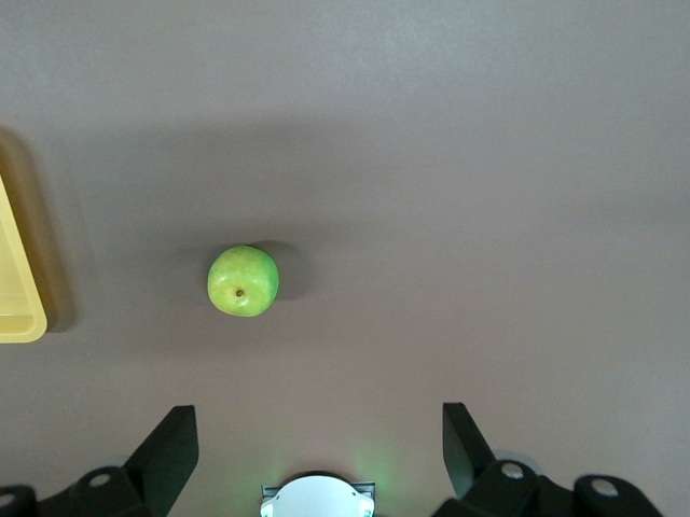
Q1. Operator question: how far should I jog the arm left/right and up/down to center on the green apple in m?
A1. 0.100 m to the left; 0.009 m up.

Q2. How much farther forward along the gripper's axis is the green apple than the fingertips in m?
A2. About 0.296 m.

